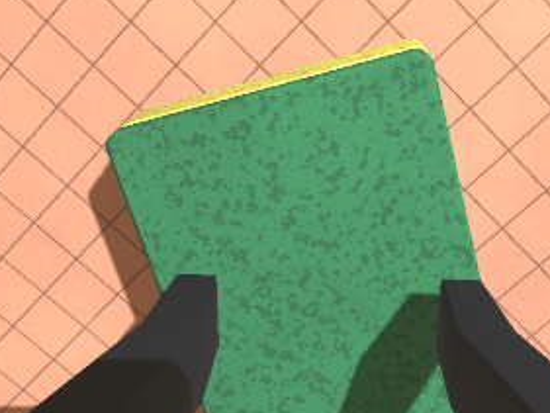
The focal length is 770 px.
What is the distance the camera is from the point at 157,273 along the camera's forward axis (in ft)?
0.503

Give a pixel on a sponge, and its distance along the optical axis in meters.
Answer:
(318, 280), 0.150 meters

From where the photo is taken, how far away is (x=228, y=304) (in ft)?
0.504

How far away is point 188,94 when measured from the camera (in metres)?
0.167

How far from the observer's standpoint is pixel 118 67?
0.549 feet

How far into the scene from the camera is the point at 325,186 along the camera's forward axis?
144 millimetres
